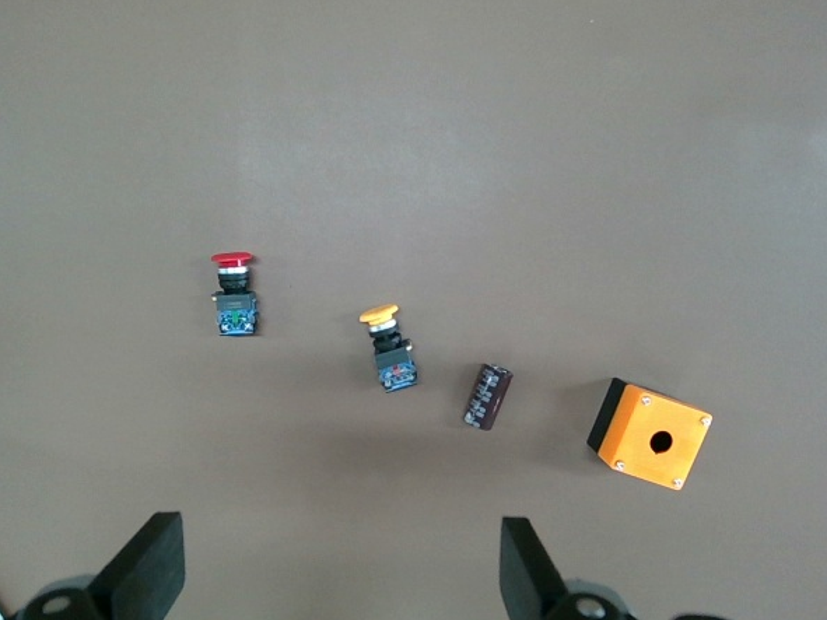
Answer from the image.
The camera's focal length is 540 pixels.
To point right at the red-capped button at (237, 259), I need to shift 122 mm to the left and 87 mm up.
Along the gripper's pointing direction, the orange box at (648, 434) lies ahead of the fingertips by 321 mm.
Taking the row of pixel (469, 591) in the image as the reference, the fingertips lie above it.
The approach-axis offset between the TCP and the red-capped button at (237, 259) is 357 mm.
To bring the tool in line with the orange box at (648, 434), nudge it right.
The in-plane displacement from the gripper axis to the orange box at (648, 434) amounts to 257 mm to the right and 72 mm down.
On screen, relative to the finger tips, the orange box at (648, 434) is higher.
